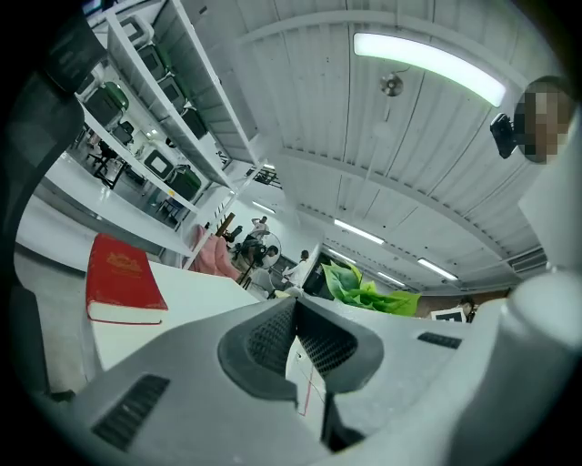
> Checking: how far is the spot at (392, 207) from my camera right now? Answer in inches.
87.8
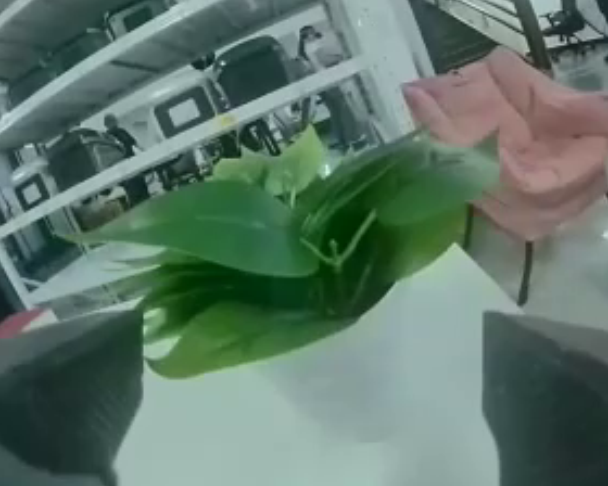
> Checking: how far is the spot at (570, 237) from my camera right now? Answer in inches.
50.0
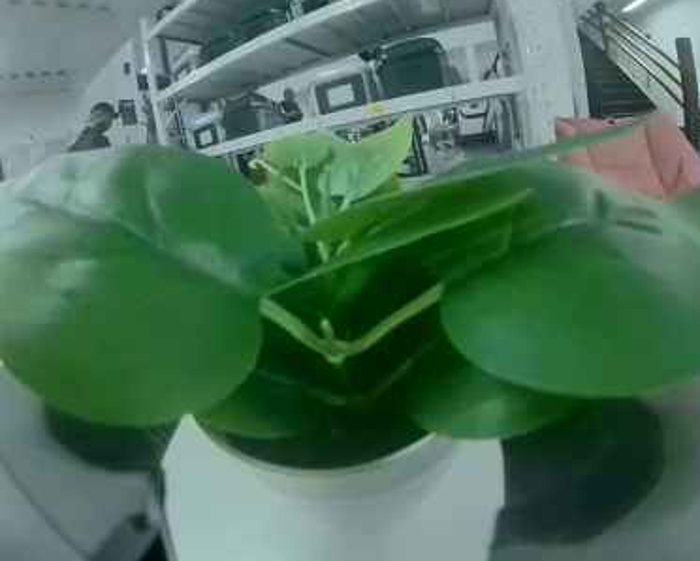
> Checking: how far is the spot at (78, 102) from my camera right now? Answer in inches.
102.4
